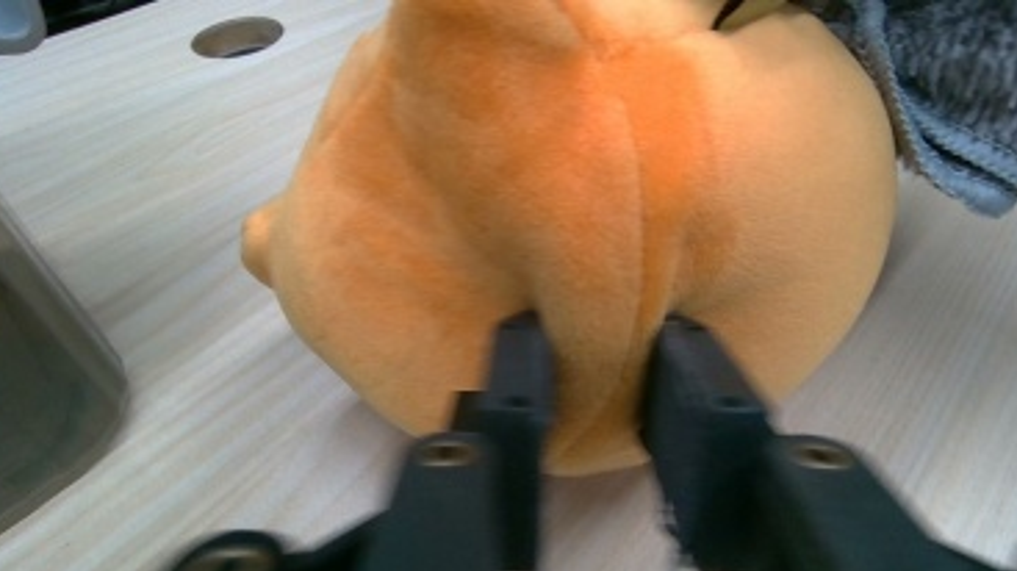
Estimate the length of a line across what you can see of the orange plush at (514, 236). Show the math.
True span ≈ 15.5 cm
Endpoints: (245, 236), (888, 236)
Apparent span = 888 - 245 = 643 px
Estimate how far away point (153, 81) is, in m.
0.304
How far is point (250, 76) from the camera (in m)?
0.304
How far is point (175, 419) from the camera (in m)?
0.177
